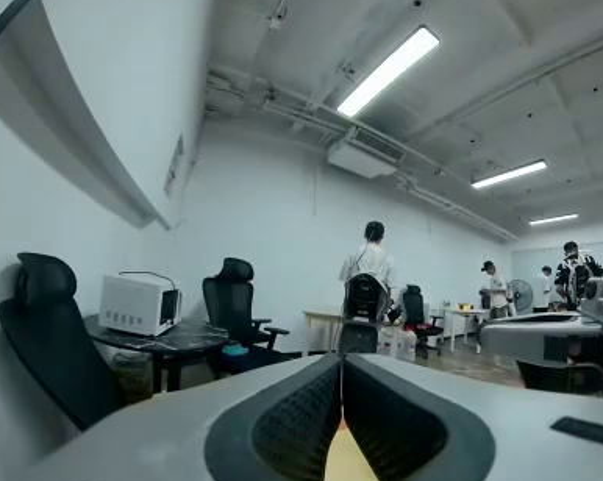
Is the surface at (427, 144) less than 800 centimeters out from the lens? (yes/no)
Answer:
yes
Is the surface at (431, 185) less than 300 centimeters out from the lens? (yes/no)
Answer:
no
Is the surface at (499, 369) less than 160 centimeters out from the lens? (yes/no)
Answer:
no
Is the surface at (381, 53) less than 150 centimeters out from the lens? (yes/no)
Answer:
no
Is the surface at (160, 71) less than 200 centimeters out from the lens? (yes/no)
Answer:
yes
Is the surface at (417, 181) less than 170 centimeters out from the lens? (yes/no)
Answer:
no
